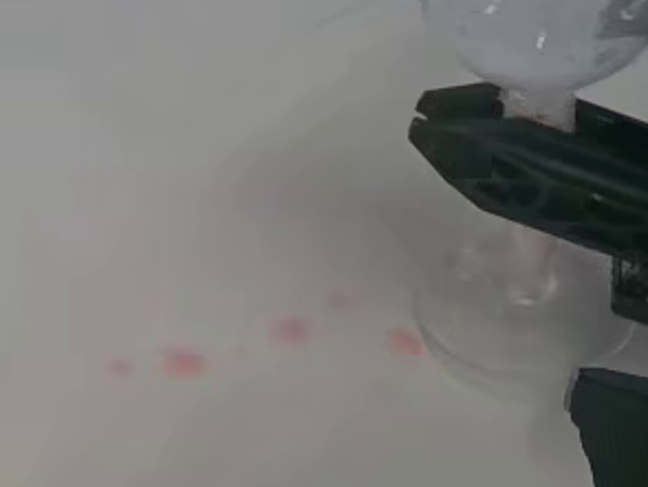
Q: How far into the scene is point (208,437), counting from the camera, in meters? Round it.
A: 0.24 meters
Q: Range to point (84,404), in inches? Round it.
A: 10 inches
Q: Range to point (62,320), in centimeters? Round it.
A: 26 centimeters
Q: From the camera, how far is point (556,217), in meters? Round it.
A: 0.23 meters
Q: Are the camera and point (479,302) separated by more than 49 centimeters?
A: no
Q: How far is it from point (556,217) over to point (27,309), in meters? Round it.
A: 0.16 meters
